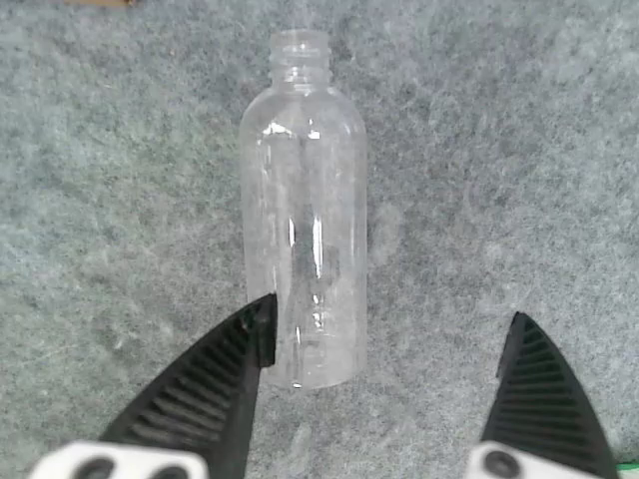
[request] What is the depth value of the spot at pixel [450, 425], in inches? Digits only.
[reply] 8.2
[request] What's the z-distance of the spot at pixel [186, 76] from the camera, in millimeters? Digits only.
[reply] 159
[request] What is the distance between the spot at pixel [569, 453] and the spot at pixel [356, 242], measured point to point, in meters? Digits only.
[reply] 0.109
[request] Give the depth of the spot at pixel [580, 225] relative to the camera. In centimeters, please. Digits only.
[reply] 19.7
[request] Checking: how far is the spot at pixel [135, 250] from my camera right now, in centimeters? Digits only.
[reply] 16.9
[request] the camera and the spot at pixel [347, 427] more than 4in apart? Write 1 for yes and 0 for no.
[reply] 1
